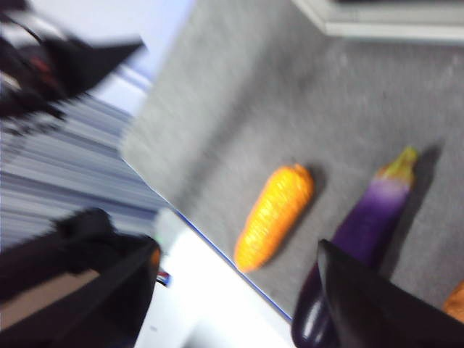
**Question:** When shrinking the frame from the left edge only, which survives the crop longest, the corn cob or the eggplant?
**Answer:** the eggplant

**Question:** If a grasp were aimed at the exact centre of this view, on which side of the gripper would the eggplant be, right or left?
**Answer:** right

